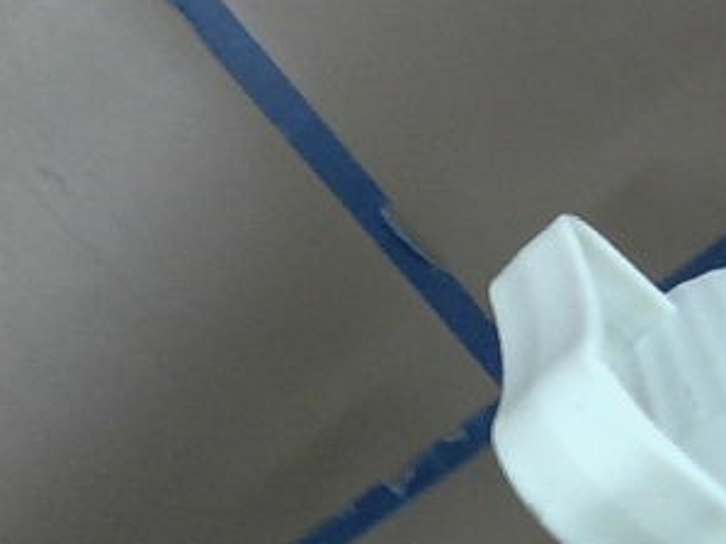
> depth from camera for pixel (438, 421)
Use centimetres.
30.0 cm
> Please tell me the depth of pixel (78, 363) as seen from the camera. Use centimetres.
30.0 cm
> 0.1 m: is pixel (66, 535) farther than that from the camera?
yes
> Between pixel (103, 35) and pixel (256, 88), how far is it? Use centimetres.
3.6 cm
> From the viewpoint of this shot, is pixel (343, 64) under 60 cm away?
yes
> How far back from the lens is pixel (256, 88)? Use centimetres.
27.7 cm
